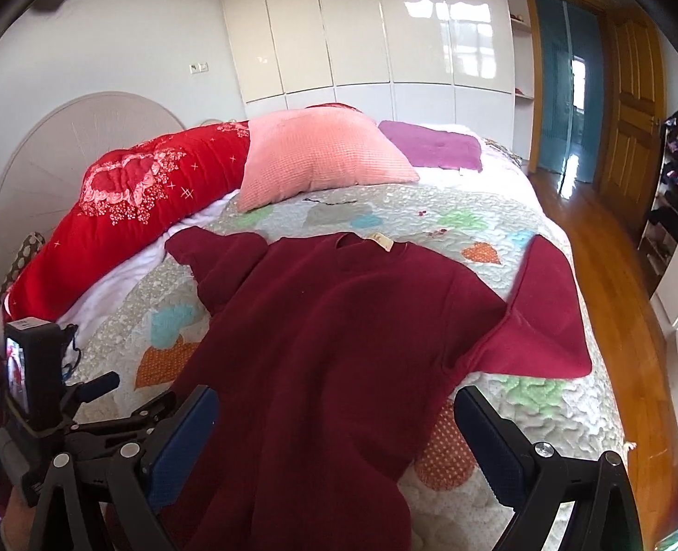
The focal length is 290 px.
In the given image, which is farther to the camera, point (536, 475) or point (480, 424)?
point (480, 424)

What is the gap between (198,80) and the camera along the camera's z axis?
1.54 metres

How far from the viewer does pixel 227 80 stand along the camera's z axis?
1767mm

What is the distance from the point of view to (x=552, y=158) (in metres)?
2.03

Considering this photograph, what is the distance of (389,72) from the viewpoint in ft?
4.91

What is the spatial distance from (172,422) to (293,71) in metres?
2.25

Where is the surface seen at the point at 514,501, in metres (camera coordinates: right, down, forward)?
(0.049, 0.059, 0.048)

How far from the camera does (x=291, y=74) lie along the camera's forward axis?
66.94 inches

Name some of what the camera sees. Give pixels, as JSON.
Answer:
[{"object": "pink pillow", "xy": [321, 160]}]

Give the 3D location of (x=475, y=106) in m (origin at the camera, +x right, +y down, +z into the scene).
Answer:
(0.883, -1.128, 1.475)

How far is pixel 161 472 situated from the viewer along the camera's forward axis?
5.3 centimetres

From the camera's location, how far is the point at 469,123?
5.129 feet

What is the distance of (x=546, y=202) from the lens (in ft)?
4.78

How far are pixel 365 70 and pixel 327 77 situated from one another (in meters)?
0.28

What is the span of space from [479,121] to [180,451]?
207.4cm
